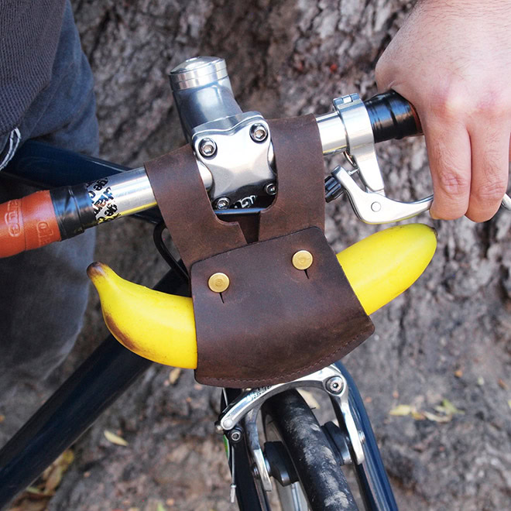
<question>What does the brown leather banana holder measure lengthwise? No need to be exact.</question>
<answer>157 millimetres</answer>
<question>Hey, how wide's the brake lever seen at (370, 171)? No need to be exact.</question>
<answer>85 millimetres</answer>
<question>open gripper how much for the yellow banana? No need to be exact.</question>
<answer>42 millimetres</answer>
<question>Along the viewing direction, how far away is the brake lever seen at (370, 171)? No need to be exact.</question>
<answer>539 millimetres</answer>
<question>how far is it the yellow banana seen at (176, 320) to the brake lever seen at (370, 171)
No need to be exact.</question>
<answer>152 millimetres</answer>
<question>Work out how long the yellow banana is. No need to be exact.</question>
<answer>203 millimetres</answer>
